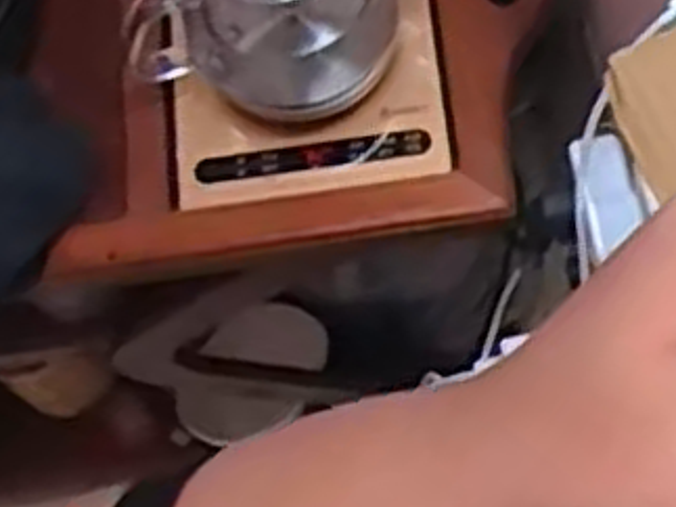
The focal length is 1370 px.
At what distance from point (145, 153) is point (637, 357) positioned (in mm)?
716

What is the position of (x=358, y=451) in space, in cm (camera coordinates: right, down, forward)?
(0.5, 4.6, 32.7)

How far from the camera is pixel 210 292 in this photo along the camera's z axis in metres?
1.105

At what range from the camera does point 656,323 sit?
283 millimetres

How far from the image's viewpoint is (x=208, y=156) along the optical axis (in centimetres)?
97.3

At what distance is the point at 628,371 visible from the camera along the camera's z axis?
283 mm

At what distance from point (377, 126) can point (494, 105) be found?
8.6 centimetres

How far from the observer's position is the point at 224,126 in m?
0.968

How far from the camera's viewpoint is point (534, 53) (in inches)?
40.24

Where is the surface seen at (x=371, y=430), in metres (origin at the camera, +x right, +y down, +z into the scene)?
(0.008, 0.042, 0.330)

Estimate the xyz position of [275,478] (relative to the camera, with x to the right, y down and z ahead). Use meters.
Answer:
(-0.014, 0.053, 0.334)

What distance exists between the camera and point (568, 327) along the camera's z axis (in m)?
0.304

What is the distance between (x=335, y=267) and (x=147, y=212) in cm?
15.6

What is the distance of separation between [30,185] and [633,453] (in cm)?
69.2

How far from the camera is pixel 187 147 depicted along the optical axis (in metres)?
0.959

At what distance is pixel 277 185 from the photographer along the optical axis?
94.6cm
